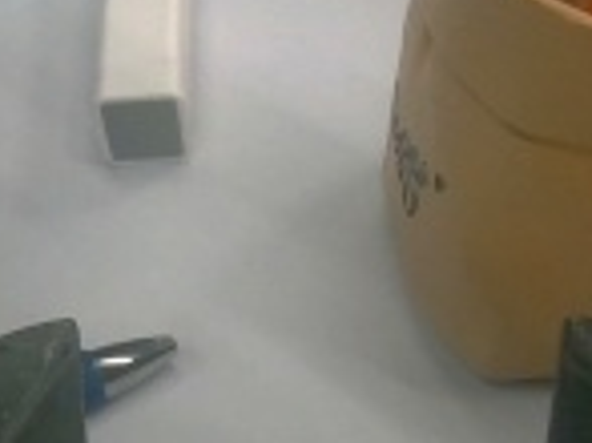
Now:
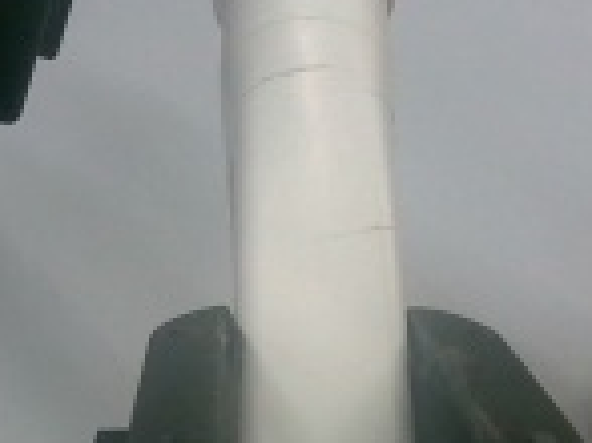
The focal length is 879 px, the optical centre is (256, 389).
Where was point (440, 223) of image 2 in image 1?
[227, 23]
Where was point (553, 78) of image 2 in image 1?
out of view
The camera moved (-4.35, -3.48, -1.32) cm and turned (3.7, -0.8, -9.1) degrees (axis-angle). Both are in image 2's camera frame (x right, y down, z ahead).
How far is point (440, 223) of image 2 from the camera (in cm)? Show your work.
In image 1: (227, 23)
Lens distortion: small
Without the rotation = (227, 23) rotated by (-3.7, 0.8, 9.1) degrees = (292, 89)
Disparity in x = 292 - 440 = -148 px
Pixels from centre = 292 - 256 = 36 px
Depth = (focal length · move right - pixels from centre · move ahead) / disparity = (879 · (-4.35) - 36 · (-1.32)) / (-148) = (-3823.65 - (-47.52)) / (-148) = -3776.13 / (-148) = 25.5 cm
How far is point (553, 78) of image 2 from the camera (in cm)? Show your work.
In image 1: out of view, so can't triangulate
Depth ≈ 30.4 cm
